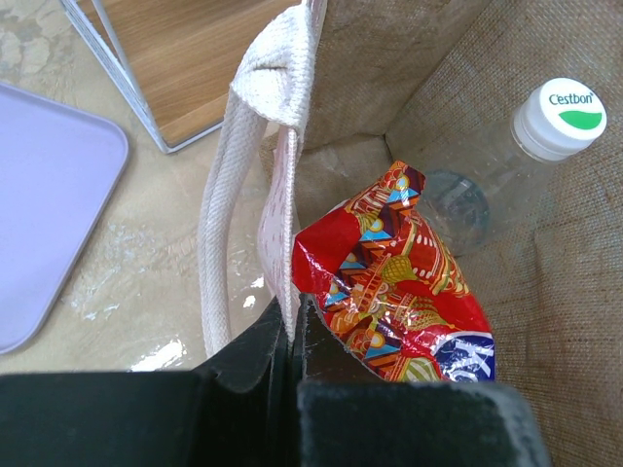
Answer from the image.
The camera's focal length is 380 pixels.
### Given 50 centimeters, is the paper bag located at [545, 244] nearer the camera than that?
yes

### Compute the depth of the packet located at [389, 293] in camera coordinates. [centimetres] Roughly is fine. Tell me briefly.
Maybe 23 centimeters.

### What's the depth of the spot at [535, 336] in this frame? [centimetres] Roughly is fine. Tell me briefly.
24 centimeters.

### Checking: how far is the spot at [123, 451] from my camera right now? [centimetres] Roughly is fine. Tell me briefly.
Close to 3 centimeters.

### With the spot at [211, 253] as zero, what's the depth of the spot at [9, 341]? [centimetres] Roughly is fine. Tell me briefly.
Close to 15 centimeters.

